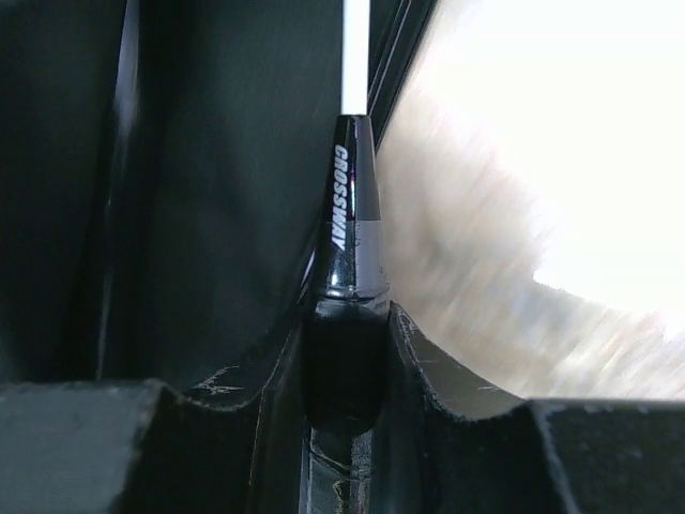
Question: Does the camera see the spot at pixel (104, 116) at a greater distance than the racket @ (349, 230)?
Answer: yes

